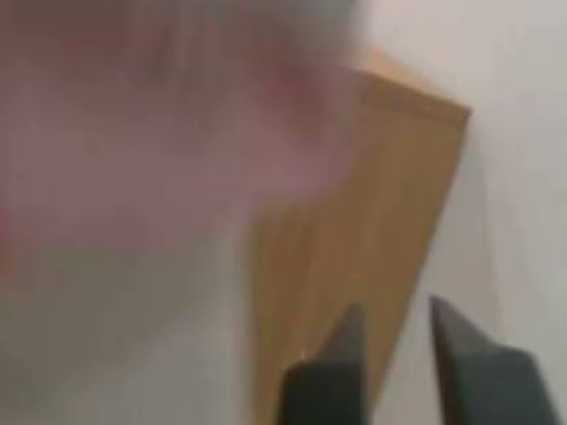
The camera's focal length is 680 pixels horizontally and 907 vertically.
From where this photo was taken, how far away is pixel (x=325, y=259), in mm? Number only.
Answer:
453
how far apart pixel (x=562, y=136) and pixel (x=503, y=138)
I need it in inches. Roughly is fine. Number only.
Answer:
2
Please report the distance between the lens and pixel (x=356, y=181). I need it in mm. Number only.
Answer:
449
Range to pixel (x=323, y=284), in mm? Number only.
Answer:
463
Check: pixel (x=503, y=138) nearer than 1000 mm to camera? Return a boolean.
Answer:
True
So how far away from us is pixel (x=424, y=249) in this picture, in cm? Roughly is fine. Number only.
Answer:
58
